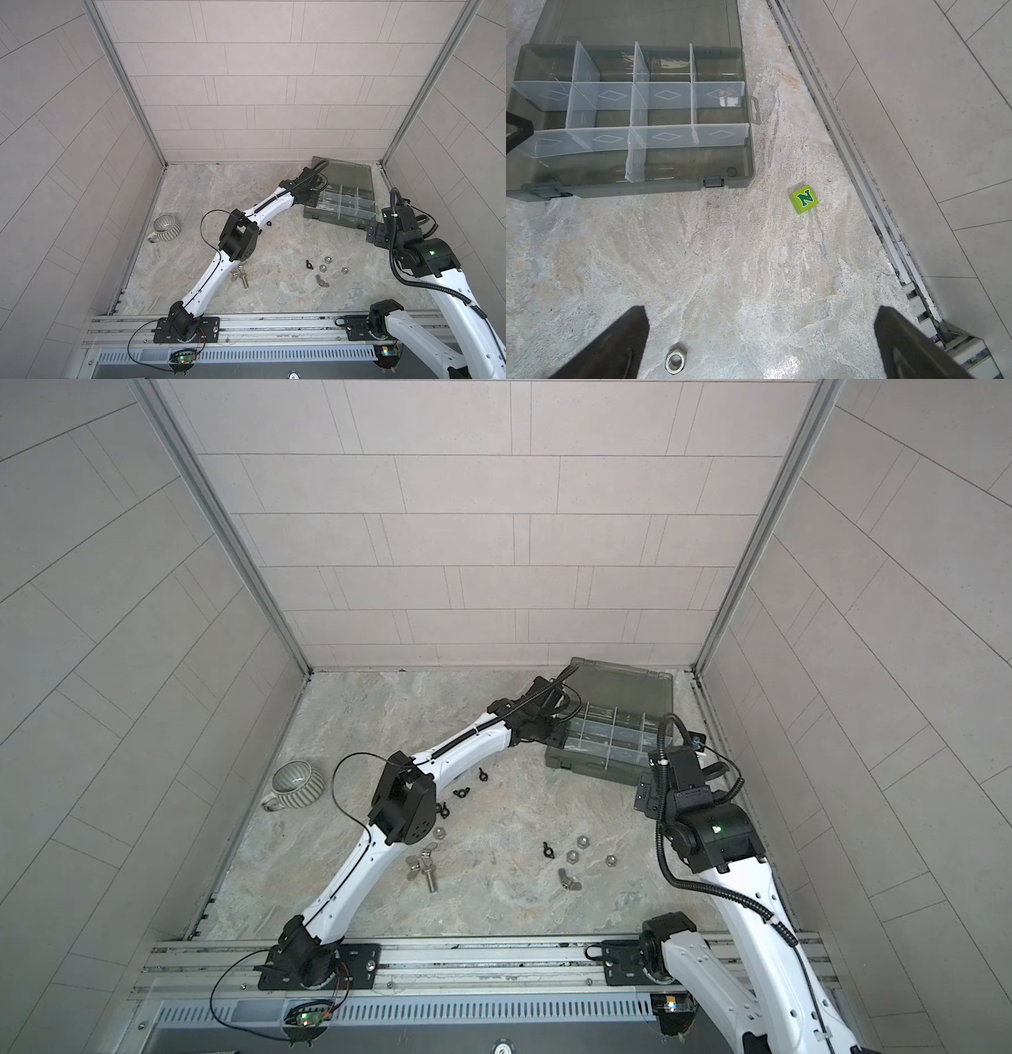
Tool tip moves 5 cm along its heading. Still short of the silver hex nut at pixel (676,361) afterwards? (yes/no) Yes
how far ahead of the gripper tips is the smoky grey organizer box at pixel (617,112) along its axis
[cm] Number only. 30.0
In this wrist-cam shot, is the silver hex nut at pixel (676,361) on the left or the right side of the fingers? left
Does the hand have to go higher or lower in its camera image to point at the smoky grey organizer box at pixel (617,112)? up
